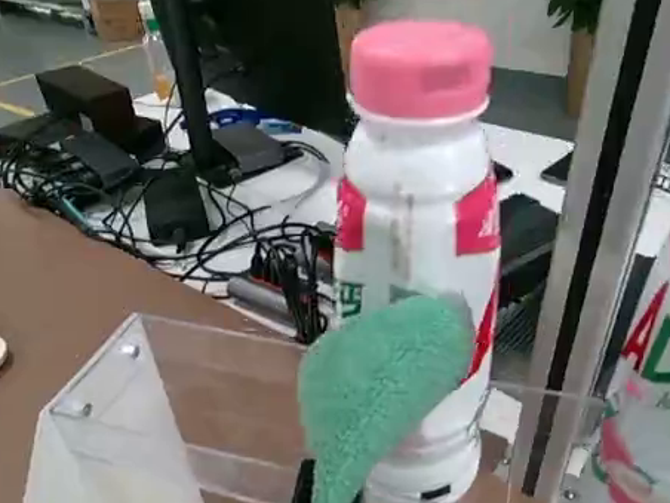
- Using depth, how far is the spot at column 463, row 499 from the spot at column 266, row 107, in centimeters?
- 78.6cm
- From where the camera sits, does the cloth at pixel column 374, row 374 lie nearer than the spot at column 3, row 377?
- Yes
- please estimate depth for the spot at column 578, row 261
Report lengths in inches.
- 12.4in
